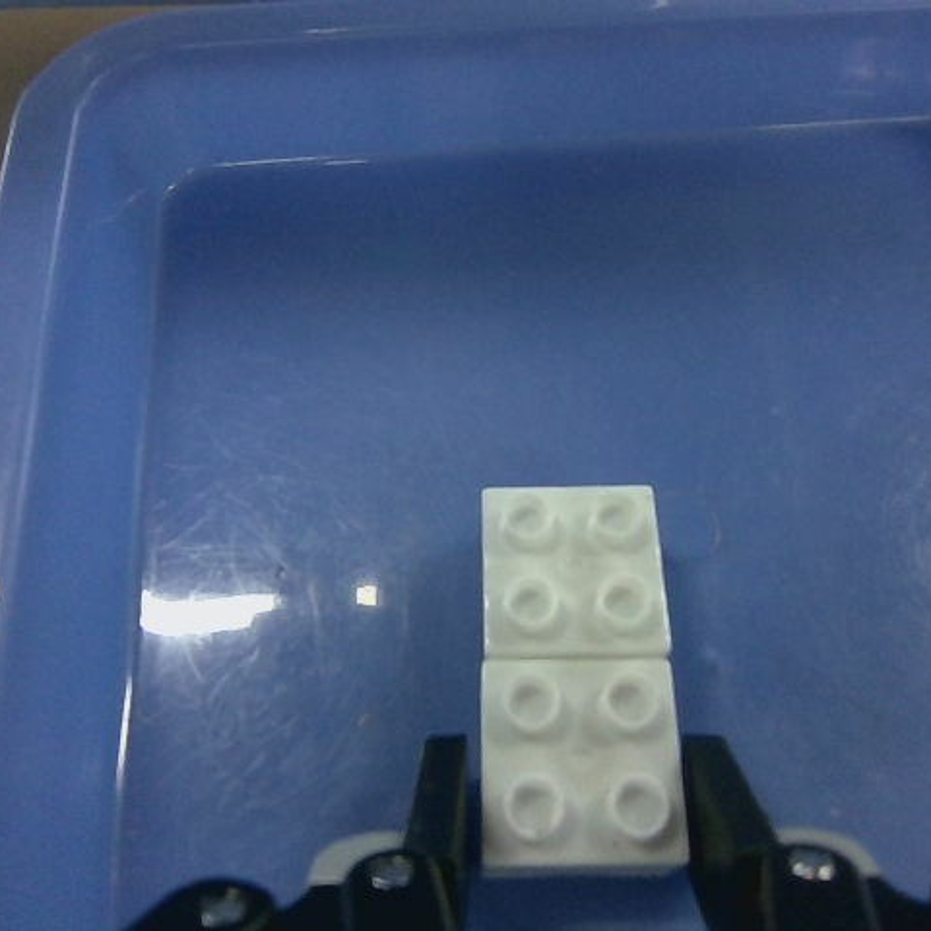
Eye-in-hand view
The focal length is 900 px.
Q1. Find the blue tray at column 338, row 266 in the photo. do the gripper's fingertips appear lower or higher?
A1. lower

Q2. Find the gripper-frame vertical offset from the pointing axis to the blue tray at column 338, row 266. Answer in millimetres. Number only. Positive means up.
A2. 101

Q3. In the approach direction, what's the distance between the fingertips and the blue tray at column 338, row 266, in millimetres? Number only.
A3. 69

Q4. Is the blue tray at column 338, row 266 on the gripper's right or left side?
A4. left

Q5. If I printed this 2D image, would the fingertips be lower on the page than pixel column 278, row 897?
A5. no

